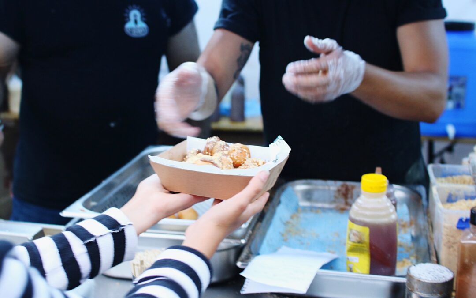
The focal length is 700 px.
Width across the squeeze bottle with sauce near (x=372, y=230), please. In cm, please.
My estimate is 8.7 cm.
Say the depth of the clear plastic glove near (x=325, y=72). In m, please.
Estimated at 1.360 m.
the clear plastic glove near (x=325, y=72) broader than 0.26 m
No.
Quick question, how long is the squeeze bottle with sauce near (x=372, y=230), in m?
Around 0.179 m, longest side.
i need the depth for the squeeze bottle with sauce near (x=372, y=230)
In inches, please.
It's roughly 48.8 in from the lens.
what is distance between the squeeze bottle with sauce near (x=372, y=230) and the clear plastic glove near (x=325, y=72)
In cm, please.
About 32.5 cm apart.
